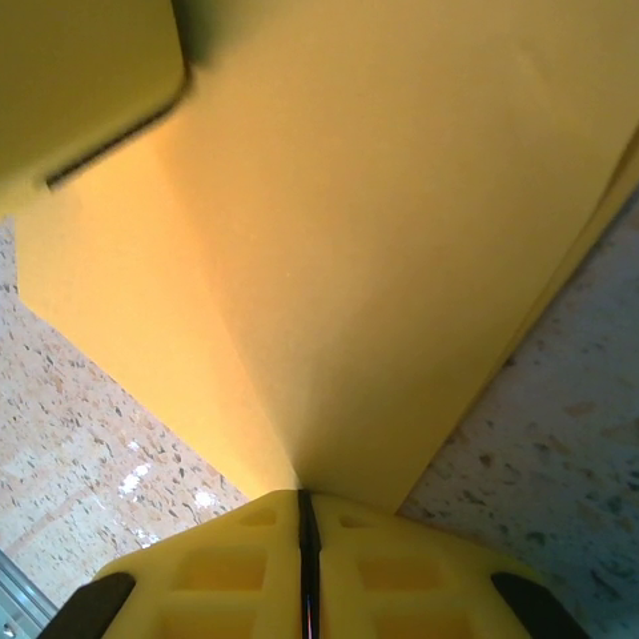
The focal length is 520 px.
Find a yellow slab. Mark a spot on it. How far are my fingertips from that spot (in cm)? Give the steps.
Where the fingertips would meet: at (311, 518), depth ≈ 9.3 cm
Yellow slab: at (306, 269), depth ≈ 6.9 cm
Ahead = object depth - fingertip depth = 6.9 - 9.3 = -2.4 cm
Right of the fingertips ≈ -0.1 cm
Down from the fingertips ≈ -4.2 cm
Straight-line distance = sqrt(ahead^2 + right^2 + down^2) = sqrt((-2.4)^2 + (-0.1)^2 + (-4.2)^2) = 4.8 cm
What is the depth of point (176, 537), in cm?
7.1
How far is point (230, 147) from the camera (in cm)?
6.8
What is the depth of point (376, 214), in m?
0.060
